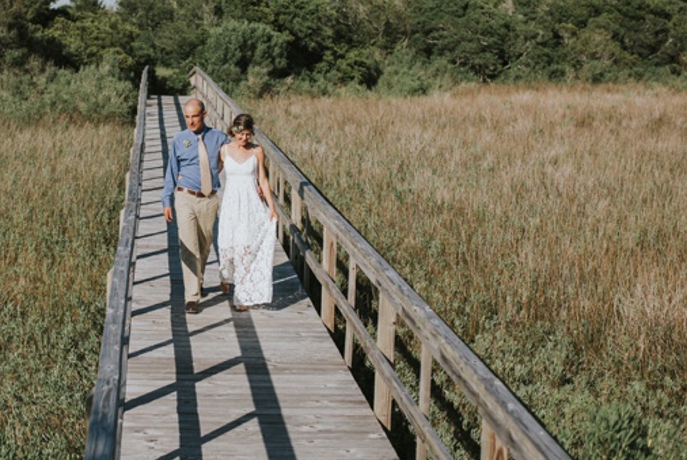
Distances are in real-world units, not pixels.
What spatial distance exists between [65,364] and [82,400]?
0.75 m

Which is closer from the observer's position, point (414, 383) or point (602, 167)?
point (414, 383)

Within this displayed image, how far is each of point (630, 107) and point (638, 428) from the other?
59.5ft

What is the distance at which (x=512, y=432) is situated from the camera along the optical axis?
3162 mm

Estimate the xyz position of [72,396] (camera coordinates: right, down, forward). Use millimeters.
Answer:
(-2007, 1244, 5764)

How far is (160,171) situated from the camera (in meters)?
12.8

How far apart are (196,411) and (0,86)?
838 inches

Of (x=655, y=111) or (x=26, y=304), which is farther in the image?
(x=655, y=111)

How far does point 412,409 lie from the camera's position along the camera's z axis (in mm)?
4266

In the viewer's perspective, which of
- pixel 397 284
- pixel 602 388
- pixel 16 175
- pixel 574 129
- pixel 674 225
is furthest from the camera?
pixel 574 129

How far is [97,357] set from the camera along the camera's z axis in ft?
21.5

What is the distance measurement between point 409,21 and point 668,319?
3100 cm

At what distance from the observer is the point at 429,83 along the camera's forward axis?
30153 millimetres

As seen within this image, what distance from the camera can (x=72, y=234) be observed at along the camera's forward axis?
9890 millimetres

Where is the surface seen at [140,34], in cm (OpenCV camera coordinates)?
(-909, -879, 3445)

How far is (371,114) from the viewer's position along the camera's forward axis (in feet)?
67.7

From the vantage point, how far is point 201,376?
17.5ft

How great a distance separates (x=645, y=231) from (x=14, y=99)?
17.2 m

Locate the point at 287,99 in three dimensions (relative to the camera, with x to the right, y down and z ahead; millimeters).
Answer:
(-1792, -4115, 24947)

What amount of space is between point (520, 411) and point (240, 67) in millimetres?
26643

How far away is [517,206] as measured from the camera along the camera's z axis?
11.0 metres

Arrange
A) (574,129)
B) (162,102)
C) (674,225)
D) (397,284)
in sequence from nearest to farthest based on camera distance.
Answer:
1. (397,284)
2. (674,225)
3. (574,129)
4. (162,102)
